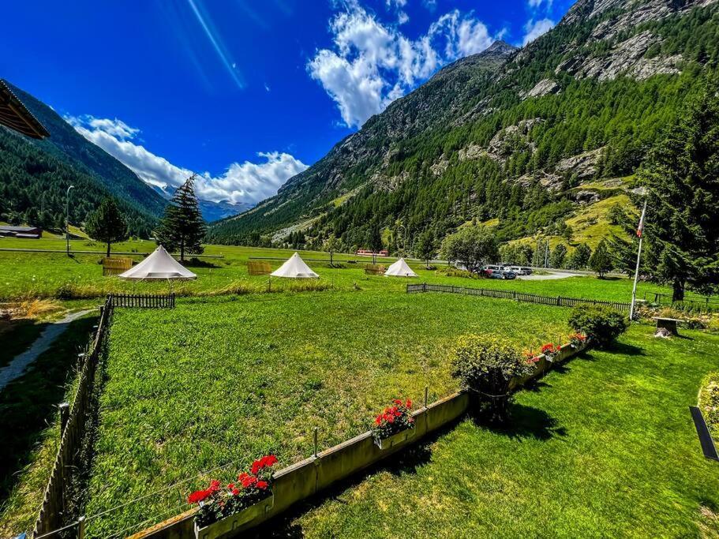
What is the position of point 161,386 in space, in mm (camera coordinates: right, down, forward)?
(-6029, 3555, 8469)

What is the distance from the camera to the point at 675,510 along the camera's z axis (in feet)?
17.1

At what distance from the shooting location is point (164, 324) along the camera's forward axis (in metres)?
14.9

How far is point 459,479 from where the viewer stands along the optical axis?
5.73 meters

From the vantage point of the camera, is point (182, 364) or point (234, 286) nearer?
point (182, 364)

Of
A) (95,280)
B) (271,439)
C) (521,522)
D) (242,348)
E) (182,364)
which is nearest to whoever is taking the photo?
(521,522)

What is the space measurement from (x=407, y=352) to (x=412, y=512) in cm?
783

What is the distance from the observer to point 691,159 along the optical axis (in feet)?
72.8

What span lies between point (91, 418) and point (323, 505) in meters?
6.21

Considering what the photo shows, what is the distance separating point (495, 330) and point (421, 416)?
1188 centimetres

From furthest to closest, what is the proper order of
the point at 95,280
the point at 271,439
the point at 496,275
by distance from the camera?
the point at 496,275, the point at 95,280, the point at 271,439

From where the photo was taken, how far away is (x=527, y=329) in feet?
56.3

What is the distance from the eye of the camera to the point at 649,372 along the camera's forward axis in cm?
1183

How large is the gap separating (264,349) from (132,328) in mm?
7425

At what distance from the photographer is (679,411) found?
8.84 m

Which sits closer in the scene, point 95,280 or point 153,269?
point 153,269

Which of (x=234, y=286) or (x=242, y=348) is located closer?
(x=242, y=348)

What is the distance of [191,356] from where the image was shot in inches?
434

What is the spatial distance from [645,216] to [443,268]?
4055cm

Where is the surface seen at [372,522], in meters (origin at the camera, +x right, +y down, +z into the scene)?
(0.21, 4.25, 4.66)

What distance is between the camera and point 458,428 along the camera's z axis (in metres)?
7.63

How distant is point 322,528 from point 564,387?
32.7ft

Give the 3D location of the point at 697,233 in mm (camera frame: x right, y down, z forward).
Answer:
(25457, -2677, 20969)
